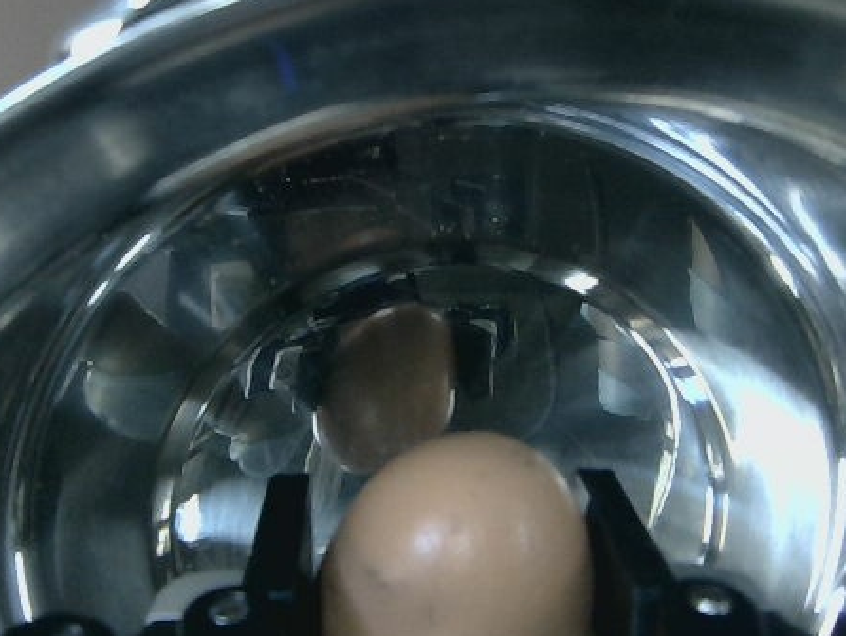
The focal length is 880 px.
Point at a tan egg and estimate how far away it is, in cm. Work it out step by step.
Pixel: (458, 557)
Endpoints: (331, 546), (587, 546)
Size in the image = 587 - 331 = 256 px
True size ≈ 4.1 cm
Distance = focal length · true size / size in the image = 880 · 4.1 / 256 = 14.1 cm
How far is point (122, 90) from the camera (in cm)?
9.7
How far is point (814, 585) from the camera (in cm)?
19.5
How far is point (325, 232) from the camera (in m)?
0.184
